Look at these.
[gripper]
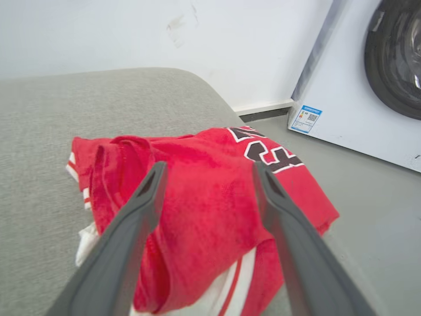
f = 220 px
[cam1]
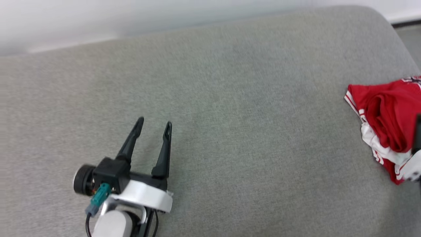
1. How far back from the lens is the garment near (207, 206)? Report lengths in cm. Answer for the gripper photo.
Approximately 15.1cm.
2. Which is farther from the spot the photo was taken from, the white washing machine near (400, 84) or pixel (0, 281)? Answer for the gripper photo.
The white washing machine near (400, 84) is further.
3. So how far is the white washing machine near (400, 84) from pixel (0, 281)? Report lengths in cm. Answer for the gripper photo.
My estimate is 92.1cm.
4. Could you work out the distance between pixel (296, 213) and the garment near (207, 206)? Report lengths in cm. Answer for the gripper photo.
About 8.2cm apart.
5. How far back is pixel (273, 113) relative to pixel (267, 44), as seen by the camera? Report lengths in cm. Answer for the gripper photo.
About 23.6cm further away.
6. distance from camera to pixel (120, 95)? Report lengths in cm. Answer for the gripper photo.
Close to 29.4cm.
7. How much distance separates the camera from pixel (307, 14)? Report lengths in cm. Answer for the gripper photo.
It's about 63.5cm away.
